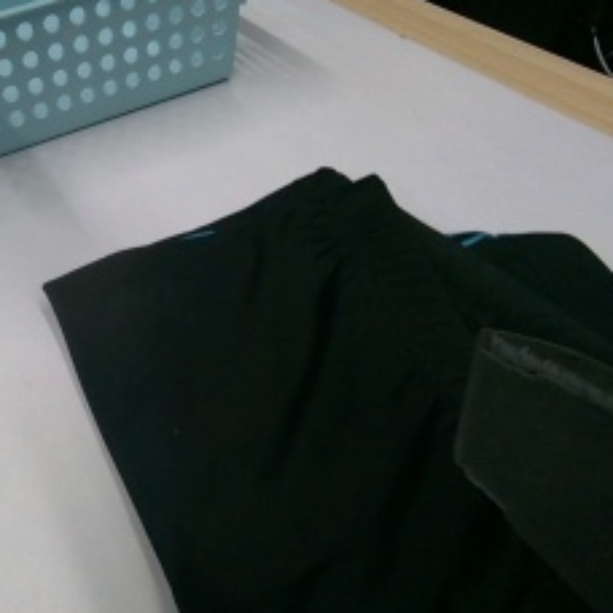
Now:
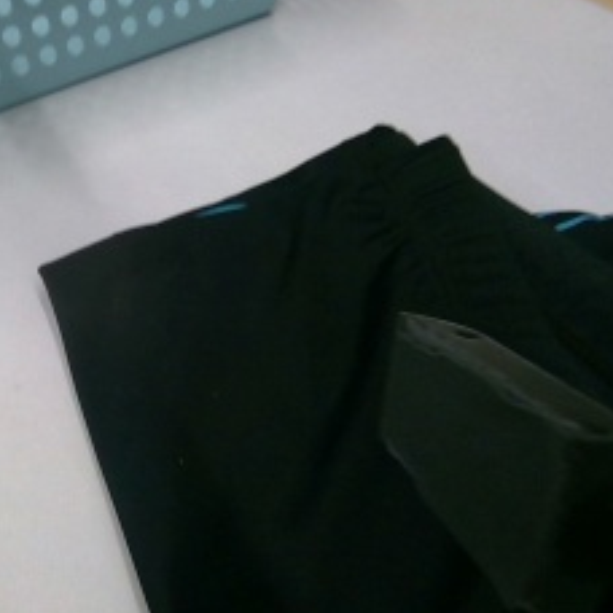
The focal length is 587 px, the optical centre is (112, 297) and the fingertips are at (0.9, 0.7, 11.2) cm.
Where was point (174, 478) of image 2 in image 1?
[170, 448]
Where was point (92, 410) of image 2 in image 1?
[97, 399]
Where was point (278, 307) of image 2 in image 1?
[247, 311]
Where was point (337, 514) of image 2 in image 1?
[302, 470]
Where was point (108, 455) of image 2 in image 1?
[113, 434]
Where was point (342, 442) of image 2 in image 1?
[304, 414]
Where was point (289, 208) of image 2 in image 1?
[252, 233]
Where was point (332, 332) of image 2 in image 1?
[292, 329]
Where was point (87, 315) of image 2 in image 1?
[87, 322]
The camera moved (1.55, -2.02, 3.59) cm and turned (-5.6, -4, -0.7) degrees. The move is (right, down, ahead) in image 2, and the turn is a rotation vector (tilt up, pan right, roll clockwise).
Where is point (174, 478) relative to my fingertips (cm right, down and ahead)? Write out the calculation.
Same point in image 1: (170, 448)
Lens distortion: small
With the camera's turn undone = (170, 448) rotated by (5.6, 4, 0.7) degrees = (209, 390)
Disparity in y = 390 - 478 = -88 px
Pixels from centre = 390 - 297 = 93 px
Depth = (focal length · move down - pixels from centre · move ahead) / disparity = (587 · (-2.02) - 93 · 3.59) / (-88) = (-1185.74 - 333.87) / (-88) = -1519.61 / (-88) = 17.3 cm
Right of the camera = (x - centre x) · depth / focal length = (174 - 112) · 17.3 / 587 = 1.8 cm
Down from the camera = (y - centre y) · depth / focal length = (478 - 297) · 17.3 / 587 = 5.3 cm
Offset = (right, down, depth) - fingertips = (1.8, 5.3, 17.3) - (0.9, 0.7, 11.2) = (0.9, 4.6, 6.1) cm
Between the fingers? no
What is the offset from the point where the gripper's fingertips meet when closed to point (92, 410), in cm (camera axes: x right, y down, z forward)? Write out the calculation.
Same point in image 1: (97, 399)
Lens distortion: small
With the camera's turn undone = (97, 399) rotated by (5.6, 4, 0.7) degrees = (137, 341)
Disparity in y = 341 - 410 = -69 px
Pixels from centre = 341 - 297 = 44 px
Depth = (focal length · move down - pixels from centre · move ahead) / disparity = (587 · (-2.02) - 44 · 3.59) / (-69) = (-1185.74 - 157.96) / (-69) = -1343.7 / (-69) = 19.5 cm
Right of the camera = (x - centre x) · depth / focal length = (92 - 112) · 19.5 / 587 = -0.7 cm
Down from the camera = (y - centre y) · depth / focal length = (410 - 297) · 19.5 / 587 = 3.8 cm
Offset = (right, down, depth) - fingertips = (-0.7, 3.8, 19.5) - (0.9, 0.7, 11.2) = (-1.6, 3.1, 8.3) cm
Between the fingers? no
